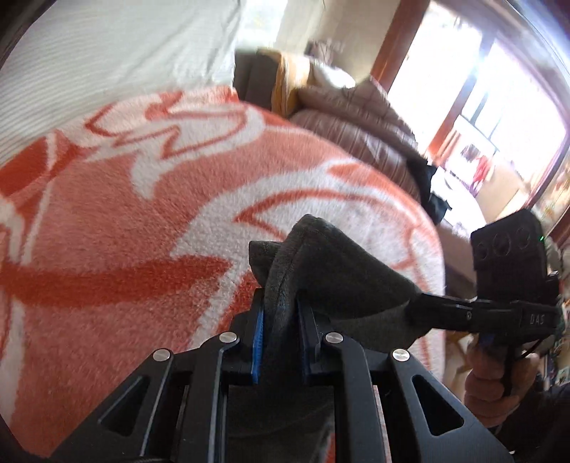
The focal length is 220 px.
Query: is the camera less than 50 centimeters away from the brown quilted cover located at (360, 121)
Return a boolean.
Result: False
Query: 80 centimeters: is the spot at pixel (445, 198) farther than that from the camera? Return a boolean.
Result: True
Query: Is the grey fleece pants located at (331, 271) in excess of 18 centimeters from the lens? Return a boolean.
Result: False
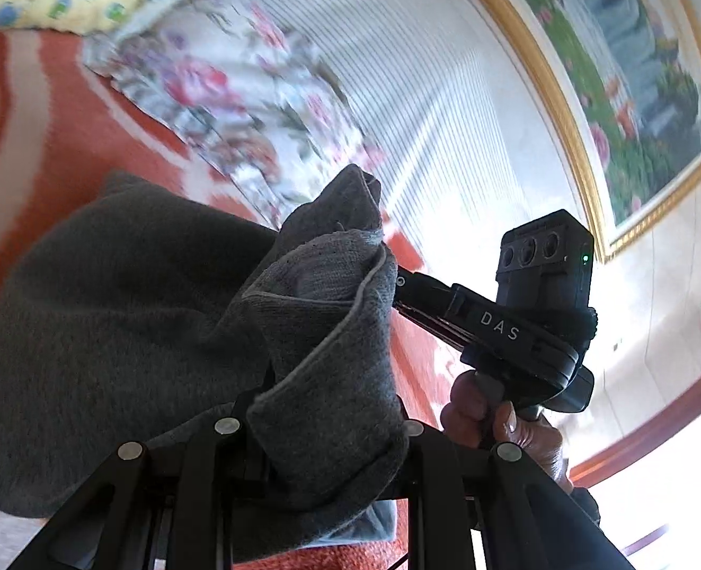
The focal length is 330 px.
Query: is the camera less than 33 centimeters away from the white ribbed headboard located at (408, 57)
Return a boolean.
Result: False
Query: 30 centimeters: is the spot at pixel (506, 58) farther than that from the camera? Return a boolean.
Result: True
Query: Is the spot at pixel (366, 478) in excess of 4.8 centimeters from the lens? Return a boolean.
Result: True
